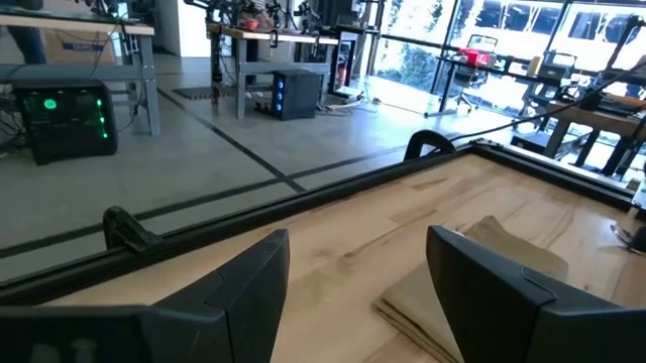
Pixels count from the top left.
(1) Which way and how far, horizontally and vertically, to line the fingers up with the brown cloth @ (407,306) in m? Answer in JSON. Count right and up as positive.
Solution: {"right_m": 0.063, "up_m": -0.148}
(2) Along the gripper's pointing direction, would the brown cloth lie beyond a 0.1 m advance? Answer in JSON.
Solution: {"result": true}
